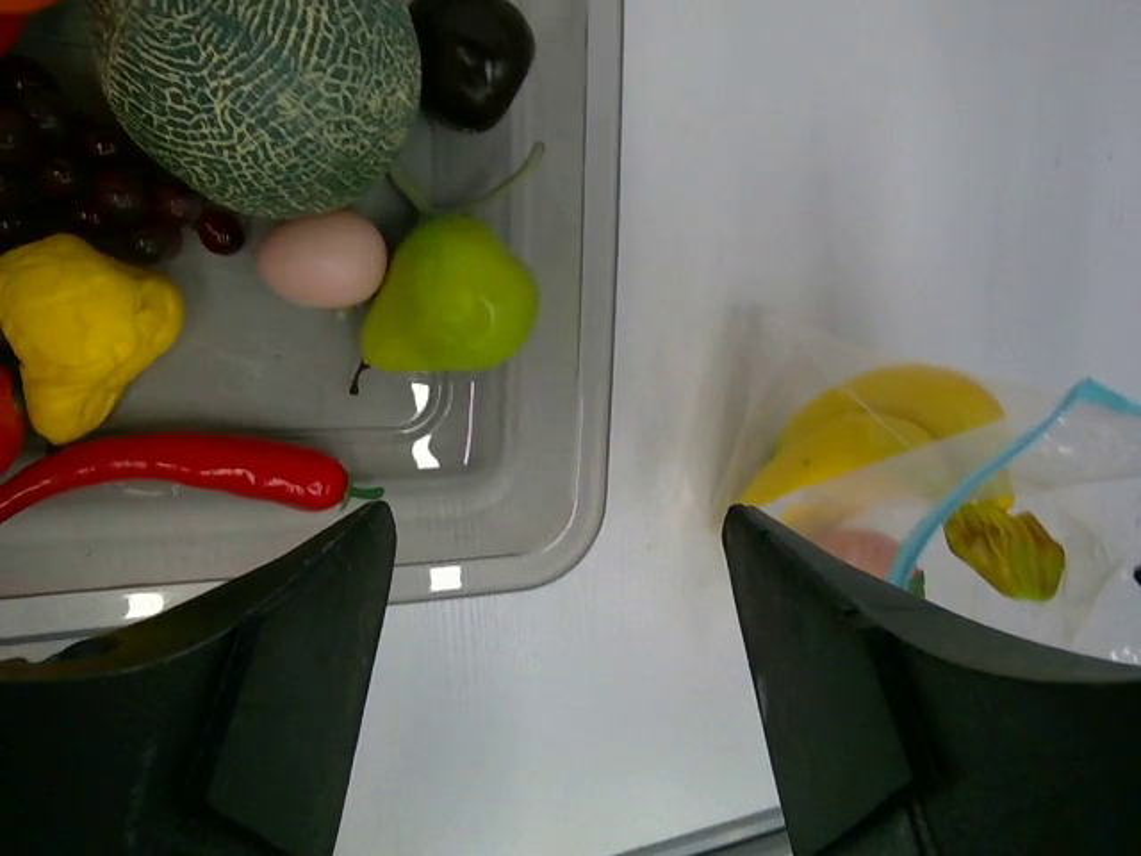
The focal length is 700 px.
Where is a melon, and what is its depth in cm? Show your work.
Location: (279, 106)
Endpoints: (113, 109), (418, 109)
Apparent size = 418 − 113 = 305 px
True size ≈ 10.9 cm
Depth = focal length × true size / apparent size = 700 × 10.9 / 305 = 25.0 cm
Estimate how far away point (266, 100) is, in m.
0.23
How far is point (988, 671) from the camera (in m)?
0.06
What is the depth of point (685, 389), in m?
0.44
